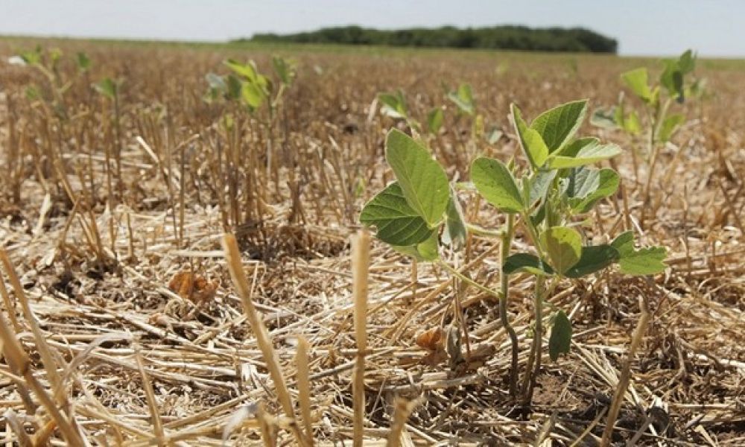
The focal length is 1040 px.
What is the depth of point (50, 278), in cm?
85.8
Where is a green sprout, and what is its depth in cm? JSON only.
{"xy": [523, 207], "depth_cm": 57.9}
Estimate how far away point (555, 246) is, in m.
0.559
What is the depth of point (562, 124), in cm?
60.2
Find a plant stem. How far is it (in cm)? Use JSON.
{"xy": [503, 304], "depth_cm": 62.5}
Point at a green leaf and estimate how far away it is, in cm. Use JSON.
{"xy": [418, 176], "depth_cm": 56.4}
